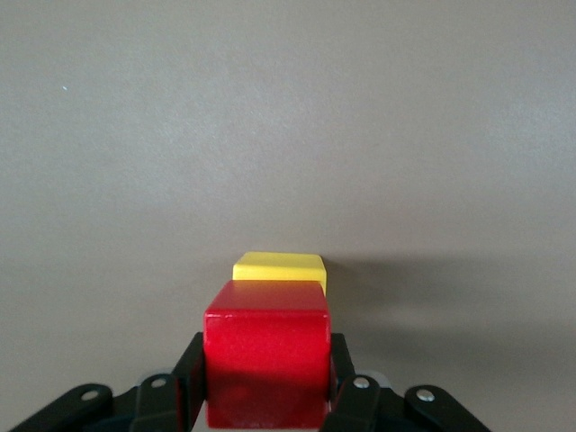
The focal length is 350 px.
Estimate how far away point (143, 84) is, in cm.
22.5
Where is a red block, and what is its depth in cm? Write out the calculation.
Location: (266, 328)
Opposite edges: (205, 354), (329, 354)
Size in pixels = 329 - 205 = 124 px
Real size ≈ 4.9 cm
Depth = focal length · real size / size in pixels = 350 · 4.9 / 124 = 13.8 cm
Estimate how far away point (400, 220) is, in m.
0.23
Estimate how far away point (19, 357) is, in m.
0.24
